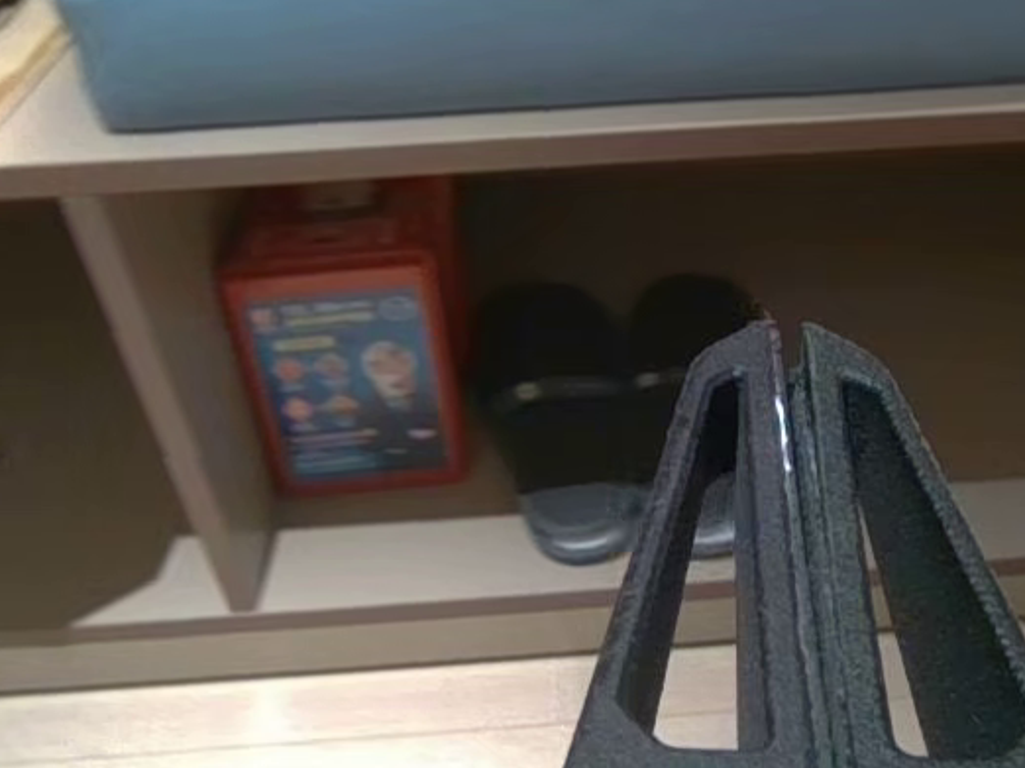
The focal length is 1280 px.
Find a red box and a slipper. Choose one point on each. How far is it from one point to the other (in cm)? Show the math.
Red box: pixel (342, 275), depth ~ 80.8 cm
Slipper: pixel (552, 384), depth ~ 95.1 cm
Difference in the image plane ~ 13.6 cm
Depth difference = 95.1 - 80.8 = 14.3 cm
Straight-line distance = sqrt(difference in the image plane**2 + depth difference**2) = sqrt(13.6**2 + 14.3**2) = 19.7 cm
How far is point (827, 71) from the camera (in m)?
0.639
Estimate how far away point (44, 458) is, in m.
0.956
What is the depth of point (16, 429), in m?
0.975
